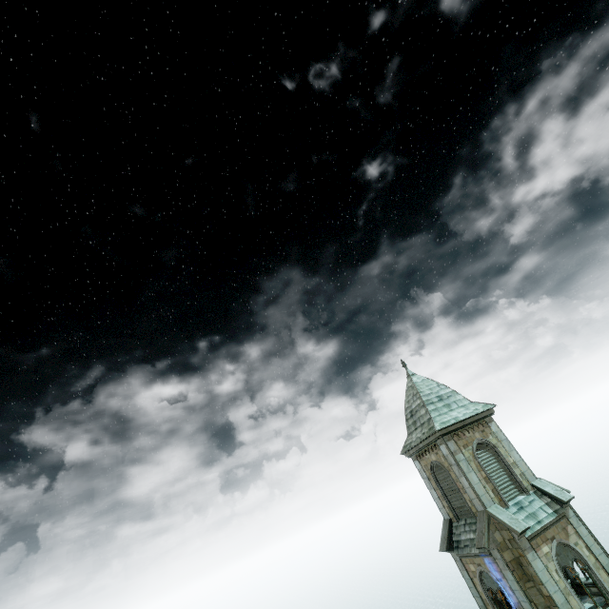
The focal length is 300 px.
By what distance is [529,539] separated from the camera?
16938 millimetres

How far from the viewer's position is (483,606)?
18.9 meters

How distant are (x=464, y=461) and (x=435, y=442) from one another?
6.72 ft

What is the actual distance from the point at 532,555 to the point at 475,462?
16.0 ft

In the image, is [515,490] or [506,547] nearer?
[506,547]

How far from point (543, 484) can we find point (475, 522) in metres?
5.10

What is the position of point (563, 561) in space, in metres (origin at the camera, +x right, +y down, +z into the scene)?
(14.26, 14.16, 16.75)

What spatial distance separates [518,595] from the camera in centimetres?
1645

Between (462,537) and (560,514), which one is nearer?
(560,514)

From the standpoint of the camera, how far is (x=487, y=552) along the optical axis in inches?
697

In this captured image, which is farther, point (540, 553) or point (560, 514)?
point (560, 514)

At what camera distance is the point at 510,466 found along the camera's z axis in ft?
66.5

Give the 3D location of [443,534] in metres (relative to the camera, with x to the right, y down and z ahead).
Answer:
(9.69, 15.97, 21.16)

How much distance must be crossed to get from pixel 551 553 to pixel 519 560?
1788 millimetres

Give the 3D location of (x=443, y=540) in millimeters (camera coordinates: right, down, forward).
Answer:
(9550, 16133, 20859)

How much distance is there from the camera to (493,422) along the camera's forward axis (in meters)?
22.3

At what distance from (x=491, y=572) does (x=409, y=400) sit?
1099 cm

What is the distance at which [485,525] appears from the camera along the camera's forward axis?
1777 centimetres

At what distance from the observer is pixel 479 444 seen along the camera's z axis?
21172 millimetres

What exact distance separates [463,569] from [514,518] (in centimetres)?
588

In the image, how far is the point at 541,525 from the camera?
57.1 ft
